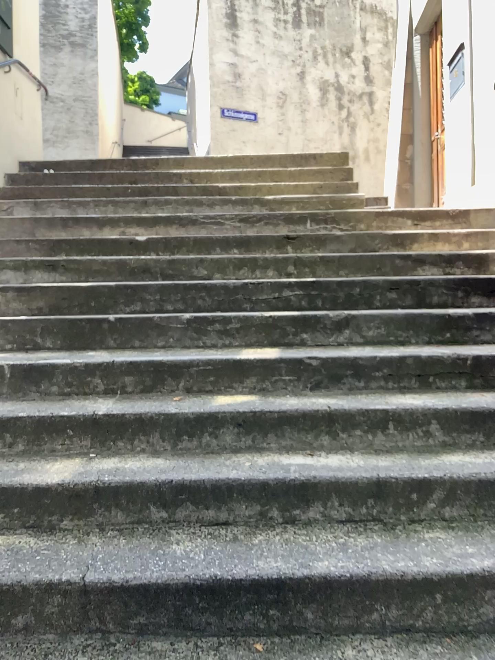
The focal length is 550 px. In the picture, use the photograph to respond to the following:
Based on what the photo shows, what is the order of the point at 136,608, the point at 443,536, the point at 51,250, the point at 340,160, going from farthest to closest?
the point at 340,160 → the point at 51,250 → the point at 443,536 → the point at 136,608

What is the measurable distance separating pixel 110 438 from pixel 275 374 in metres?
0.74

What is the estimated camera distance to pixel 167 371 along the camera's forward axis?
7.90ft

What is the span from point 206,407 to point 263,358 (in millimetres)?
443

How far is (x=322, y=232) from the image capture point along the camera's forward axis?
142 inches

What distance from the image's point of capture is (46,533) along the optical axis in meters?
1.67

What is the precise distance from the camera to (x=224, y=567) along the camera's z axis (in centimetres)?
148

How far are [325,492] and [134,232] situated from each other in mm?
2415

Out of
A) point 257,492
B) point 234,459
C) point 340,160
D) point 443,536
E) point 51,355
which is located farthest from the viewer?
point 340,160

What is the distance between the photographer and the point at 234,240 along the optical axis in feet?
11.6

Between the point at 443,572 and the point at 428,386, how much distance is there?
94 cm

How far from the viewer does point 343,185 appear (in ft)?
14.8

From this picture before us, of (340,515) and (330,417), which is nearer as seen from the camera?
(340,515)

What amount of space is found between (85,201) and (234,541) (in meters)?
3.24

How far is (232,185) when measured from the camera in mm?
4441

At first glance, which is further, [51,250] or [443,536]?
[51,250]

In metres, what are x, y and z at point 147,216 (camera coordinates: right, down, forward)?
(-0.71, -0.78, 3.88)

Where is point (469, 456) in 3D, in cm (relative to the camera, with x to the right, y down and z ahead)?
(75, 44, 189)

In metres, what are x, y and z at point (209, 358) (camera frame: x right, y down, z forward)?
(-0.18, 0.14, 2.48)

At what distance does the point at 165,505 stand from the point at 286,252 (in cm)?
194

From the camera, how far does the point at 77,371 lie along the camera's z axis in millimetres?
2414

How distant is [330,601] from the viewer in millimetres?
1446

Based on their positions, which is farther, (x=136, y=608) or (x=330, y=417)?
(x=330, y=417)
